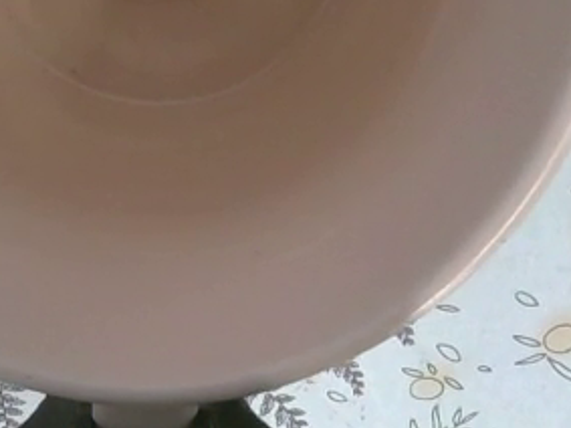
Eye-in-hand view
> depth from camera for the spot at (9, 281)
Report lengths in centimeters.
roughly 9.0 centimeters
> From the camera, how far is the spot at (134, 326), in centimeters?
roughly 9.3 centimeters
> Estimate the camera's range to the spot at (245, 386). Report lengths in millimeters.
roughly 92 millimeters
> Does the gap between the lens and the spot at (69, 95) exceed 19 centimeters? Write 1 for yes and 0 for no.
0
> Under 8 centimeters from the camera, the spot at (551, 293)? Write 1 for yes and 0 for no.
0
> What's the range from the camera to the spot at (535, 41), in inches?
roughly 3.7 inches
